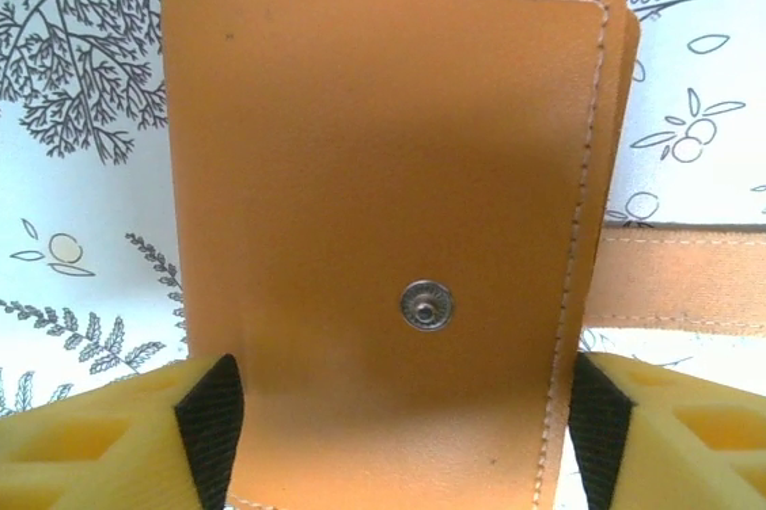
Prompt: What's the distance from the claw tips to the orange leather-look bifold card holder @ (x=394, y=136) (cm)? Leave out the unit.
Response: 4.4

